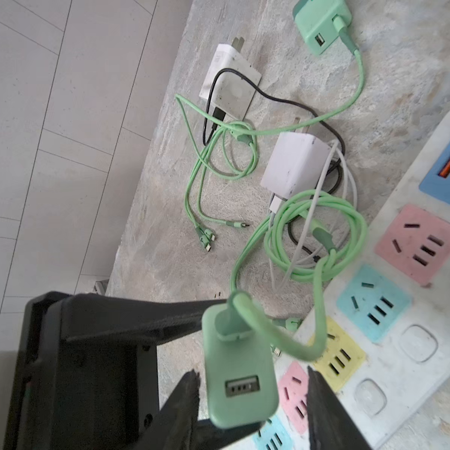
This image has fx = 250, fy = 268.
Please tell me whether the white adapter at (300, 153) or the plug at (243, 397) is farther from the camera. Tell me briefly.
The white adapter is the more distant one.
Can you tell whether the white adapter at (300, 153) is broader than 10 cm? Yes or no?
no
